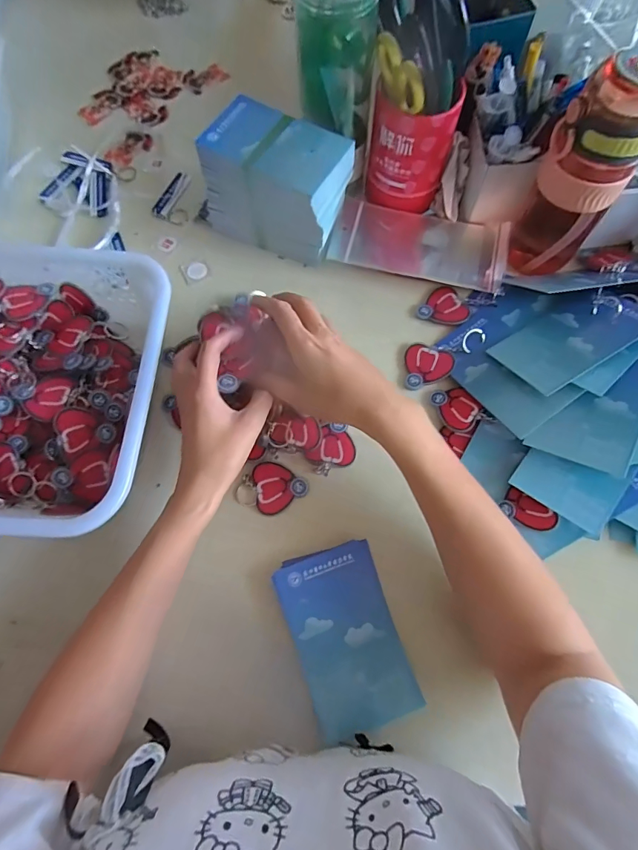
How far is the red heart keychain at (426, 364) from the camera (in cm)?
44.5
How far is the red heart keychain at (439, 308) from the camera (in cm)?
47.3
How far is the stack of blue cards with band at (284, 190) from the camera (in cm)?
46.2
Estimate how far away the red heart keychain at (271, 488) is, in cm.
40.7
